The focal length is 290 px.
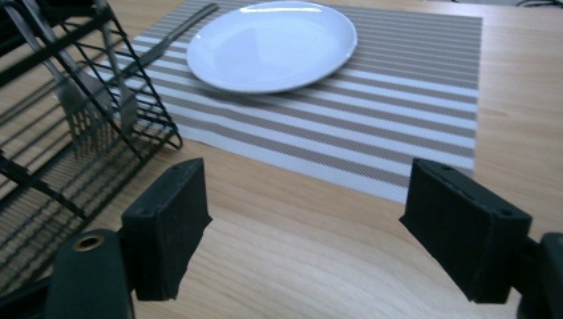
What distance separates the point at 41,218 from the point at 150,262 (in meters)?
0.24

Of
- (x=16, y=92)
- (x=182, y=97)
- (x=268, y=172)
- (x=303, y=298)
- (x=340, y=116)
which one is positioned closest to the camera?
(x=303, y=298)

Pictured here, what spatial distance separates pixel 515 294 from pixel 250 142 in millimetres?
213

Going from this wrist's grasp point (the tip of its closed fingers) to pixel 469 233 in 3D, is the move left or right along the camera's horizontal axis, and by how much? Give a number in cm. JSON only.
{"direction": "right", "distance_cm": 3.8}

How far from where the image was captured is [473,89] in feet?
0.90

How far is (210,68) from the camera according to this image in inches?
13.09

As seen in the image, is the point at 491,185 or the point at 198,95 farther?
the point at 198,95

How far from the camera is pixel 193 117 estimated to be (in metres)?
0.29

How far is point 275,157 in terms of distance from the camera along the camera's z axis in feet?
0.82

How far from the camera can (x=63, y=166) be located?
0.898ft

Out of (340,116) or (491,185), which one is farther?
(340,116)

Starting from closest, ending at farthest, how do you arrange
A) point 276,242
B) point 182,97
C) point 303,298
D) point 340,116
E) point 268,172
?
1. point 303,298
2. point 276,242
3. point 268,172
4. point 340,116
5. point 182,97

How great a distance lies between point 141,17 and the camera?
467 mm

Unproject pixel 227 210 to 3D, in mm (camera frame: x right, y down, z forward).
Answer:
(-41, 40, 223)

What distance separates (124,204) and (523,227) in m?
0.25

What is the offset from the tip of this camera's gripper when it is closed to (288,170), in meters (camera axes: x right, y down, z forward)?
(-0.002, 0.003, 0.127)

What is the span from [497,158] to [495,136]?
0.03m

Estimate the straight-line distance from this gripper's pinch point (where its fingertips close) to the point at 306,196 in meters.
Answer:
0.11

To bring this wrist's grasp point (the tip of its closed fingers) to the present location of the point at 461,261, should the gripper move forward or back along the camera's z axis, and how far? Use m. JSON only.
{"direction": "back", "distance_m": 0.037}

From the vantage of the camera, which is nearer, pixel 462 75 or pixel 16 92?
pixel 462 75

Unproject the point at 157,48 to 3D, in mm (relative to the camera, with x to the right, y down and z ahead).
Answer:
(-165, -148, 384)

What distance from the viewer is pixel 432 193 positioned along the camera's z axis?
0.09 meters

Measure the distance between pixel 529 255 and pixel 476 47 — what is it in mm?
333

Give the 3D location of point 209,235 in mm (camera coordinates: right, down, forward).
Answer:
(-52, 56, 211)

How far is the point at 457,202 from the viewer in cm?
7.5

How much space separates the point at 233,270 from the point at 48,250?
0.15 meters

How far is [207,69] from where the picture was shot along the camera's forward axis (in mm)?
328
